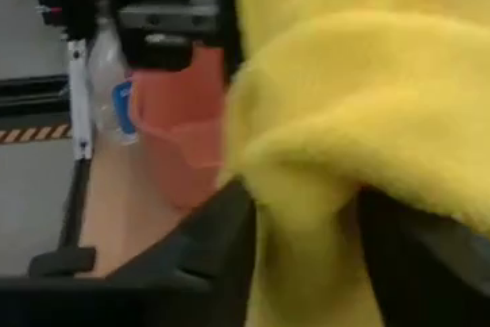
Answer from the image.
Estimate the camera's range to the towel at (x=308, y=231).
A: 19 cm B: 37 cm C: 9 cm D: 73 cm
C
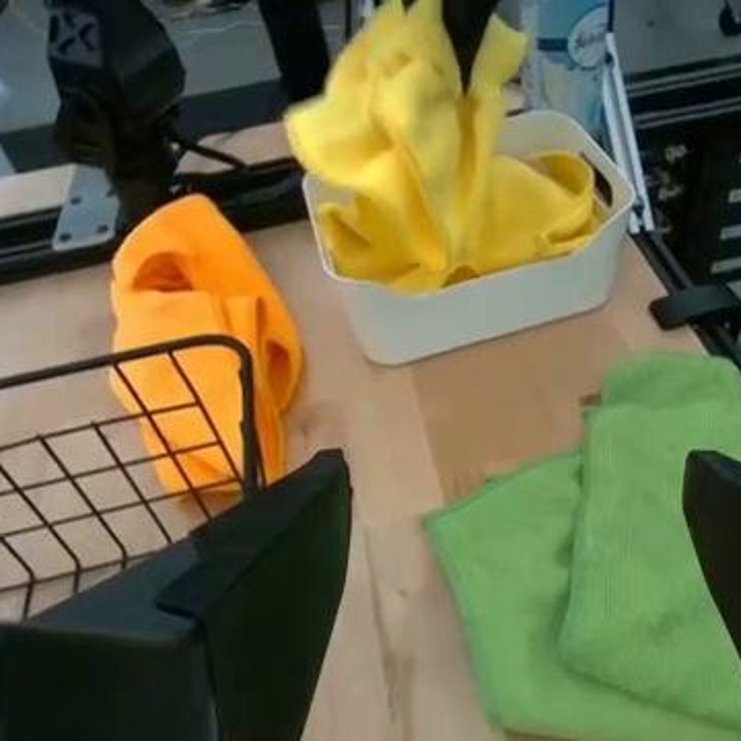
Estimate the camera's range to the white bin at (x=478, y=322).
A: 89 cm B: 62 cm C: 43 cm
C
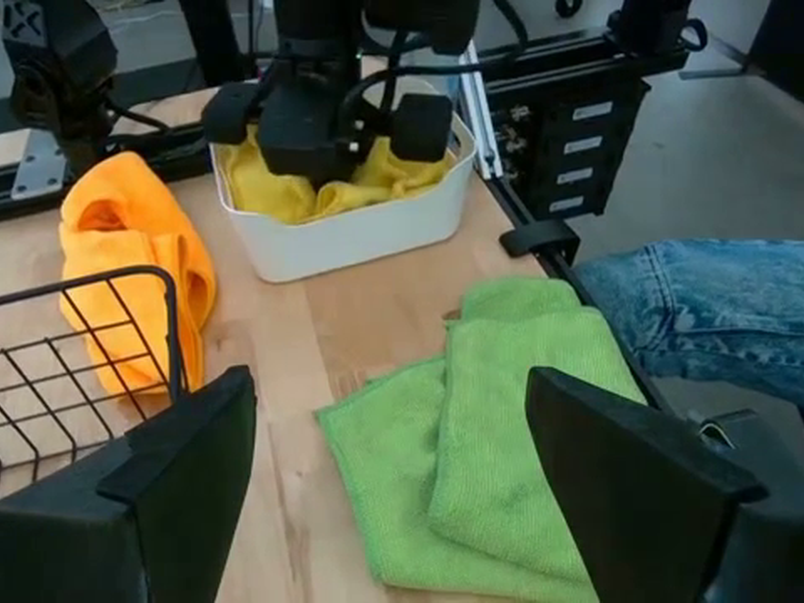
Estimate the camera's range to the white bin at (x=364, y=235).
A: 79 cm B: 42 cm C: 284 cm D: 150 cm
B
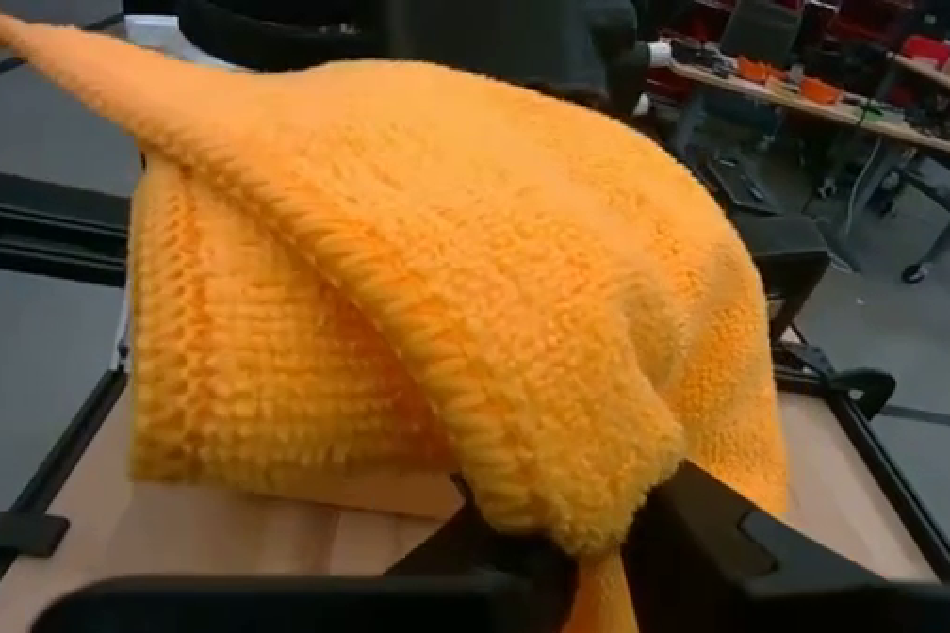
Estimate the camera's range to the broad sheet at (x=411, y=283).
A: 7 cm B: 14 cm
A
